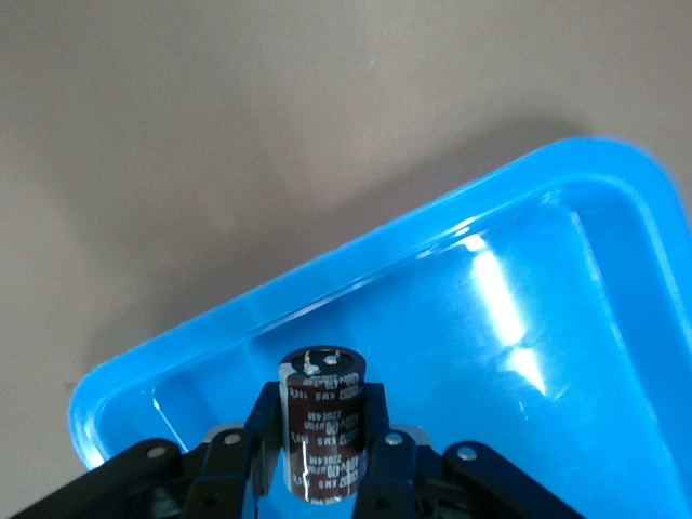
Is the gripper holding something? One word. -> Yes
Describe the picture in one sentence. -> A black robotic gripper holds a dark brown cylindrical capacitor with pale printing over a shiny blue tray on a plain beige-grey surface.
What distance separates the dark brown electrolytic capacitor located at (320, 423) from the surface at (337, 310)? (Unit: millimetres) Just the number. -> 63
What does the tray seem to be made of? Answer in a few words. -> Shiny, smooth plastic
Would the dark brown electrolytic capacitor located at (320, 423) be more than 300 millimetres from the camera in this shot? -> no
